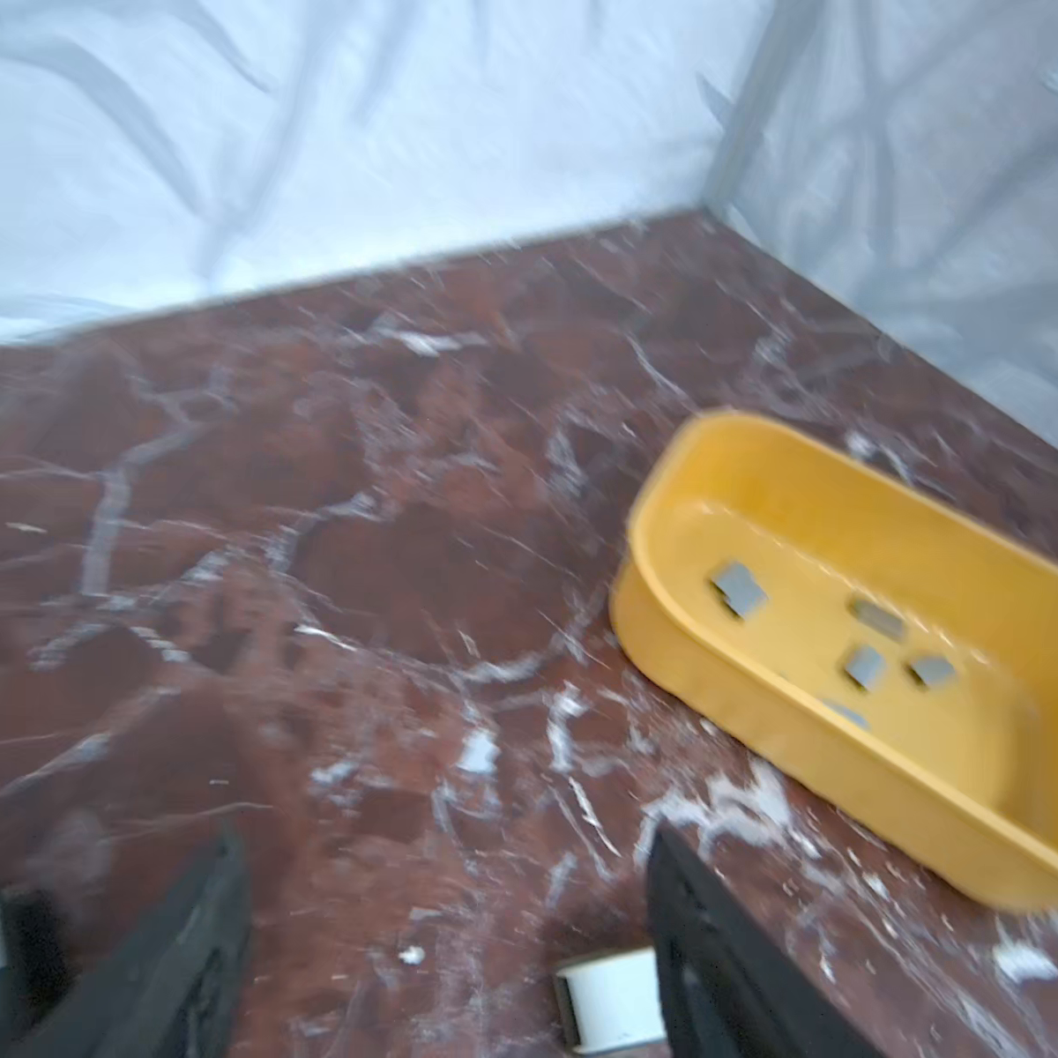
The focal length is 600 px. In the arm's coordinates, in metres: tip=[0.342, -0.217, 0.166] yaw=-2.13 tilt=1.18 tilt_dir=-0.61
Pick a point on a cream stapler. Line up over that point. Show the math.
Cream stapler: pixel (610, 999)
Going straight down, the gripper lands at: (389, 989)
Error right in the image ≈ 0.077 m
Error up in the image ≈ -0.005 m
Image right, in the arm's axes = (cos(yaw), sin(yaw)) = (cos(-2.13), sin(-2.13)) = (-0.531, -0.848)
Image up, in the arm's axes = (-sin(yaw), cos(yaw)) = (0.848, -0.531)
Move = error right · image right + error up · image up = 0.077 · (-0.531, -0.848) + (-0.005) · (0.848, -0.531) = (-0.045, -0.063) m
Target = tip + move = (0.342, -0.217) + (-0.045, -0.063) = (0.297, -0.280) m
Distance to move = √((-0.045)² + (-0.063)²) = 0.077 m
Lined up to begin with (within 0.02 m)? 0.077 ≥ 0.02, so no
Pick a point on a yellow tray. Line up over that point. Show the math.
Yellow tray: pixel (720, 421)
Going straight down, the gripper lands at: (389, 989)
Error right in the image ≈ 0.171 m
Error up in the image ≈ 0.236 m
Image right, in the arm's axes = (cos(yaw), sin(yaw)) = (cos(-2.13), sin(-2.13)) = (-0.531, -0.848)
Image up, in the arm's axes = (-sin(yaw), cos(yaw)) = (0.848, -0.531)
Move = error right · image right + error up · image up = 0.171 · (-0.531, -0.848) + 0.236 · (0.848, -0.531) = (0.109, -0.270) m
Target = tip + move = (0.342, -0.217) + (0.109, -0.270) = (0.451, -0.487) m
Distance to move = √(0.109² + (-0.270)²) = 0.291 m
Lined up to begin with (within 0.02 m)? 0.291 ≥ 0.02, so no
